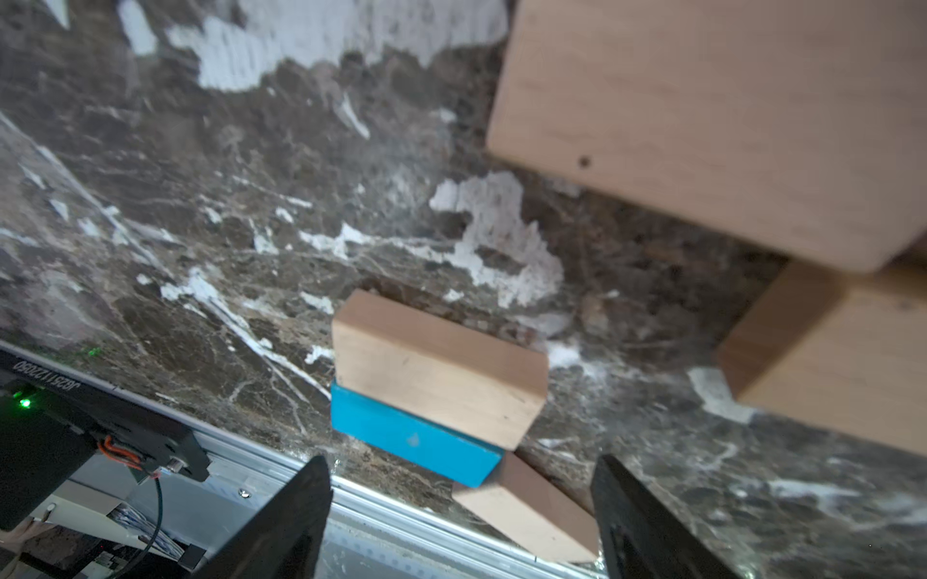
I can touch the light-wood rectangular block at (822, 356) with my fingertips by moving 6 cm to the right, 5 cm up and 2 cm back.
The blue rectangle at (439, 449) lies at roughly 11 cm from the camera.
